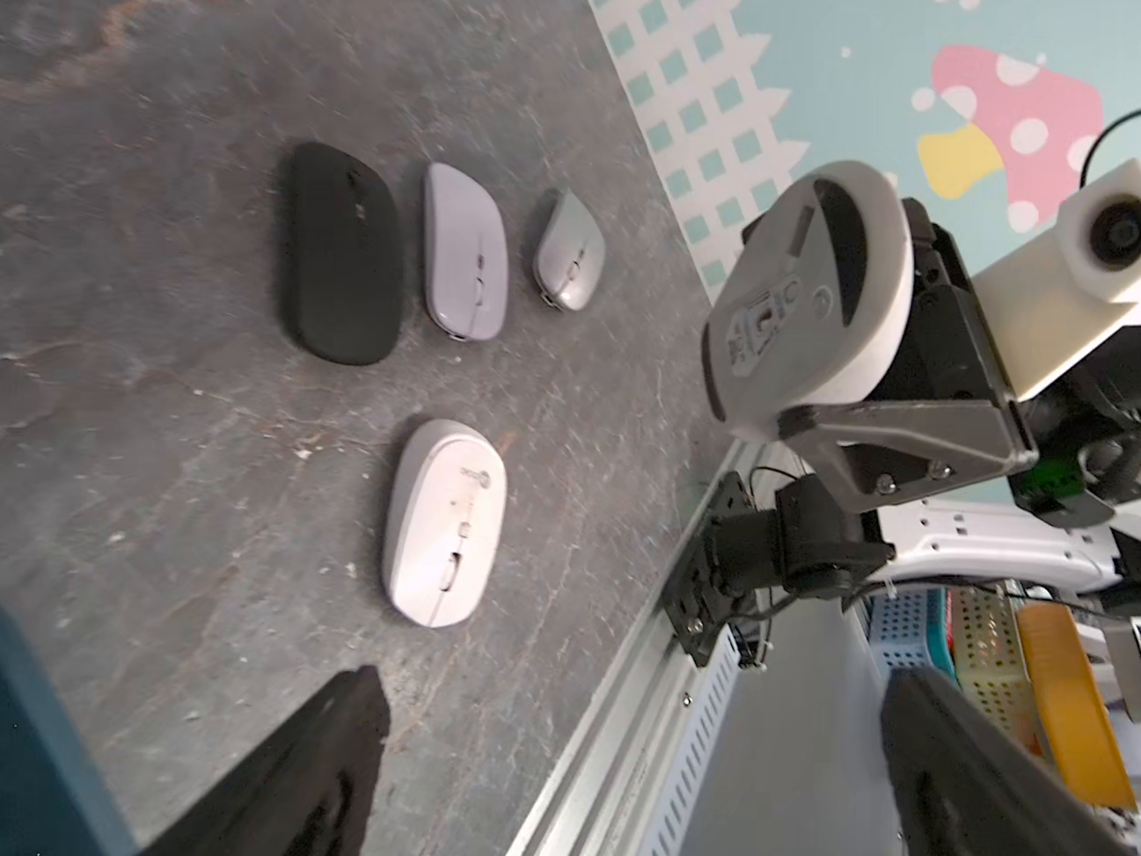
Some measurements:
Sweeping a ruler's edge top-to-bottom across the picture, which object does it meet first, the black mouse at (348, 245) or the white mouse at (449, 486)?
the black mouse
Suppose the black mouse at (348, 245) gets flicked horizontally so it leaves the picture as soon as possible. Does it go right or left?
left
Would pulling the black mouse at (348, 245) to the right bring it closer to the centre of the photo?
yes
